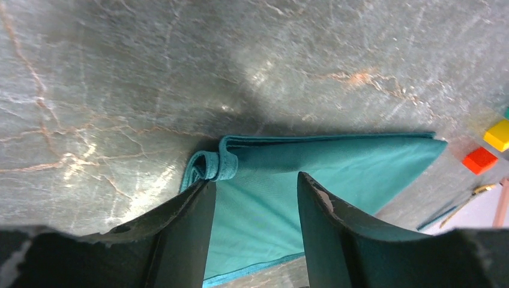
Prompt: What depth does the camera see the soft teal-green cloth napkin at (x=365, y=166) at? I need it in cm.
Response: 21.7 centimetres

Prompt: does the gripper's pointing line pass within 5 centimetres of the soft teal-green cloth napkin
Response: no

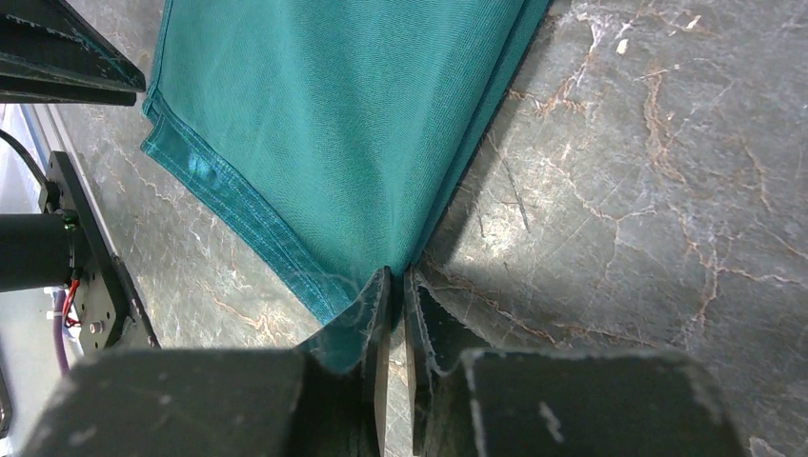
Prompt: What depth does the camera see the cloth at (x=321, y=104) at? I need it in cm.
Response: 17.4 centimetres

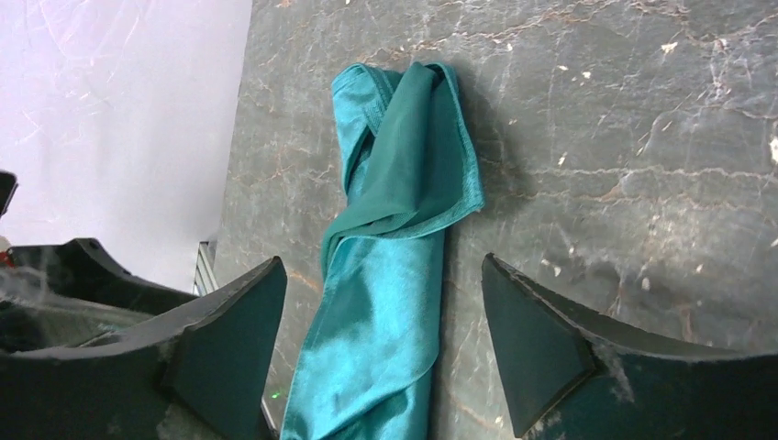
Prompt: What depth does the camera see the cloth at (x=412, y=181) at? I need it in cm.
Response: 16.5 centimetres

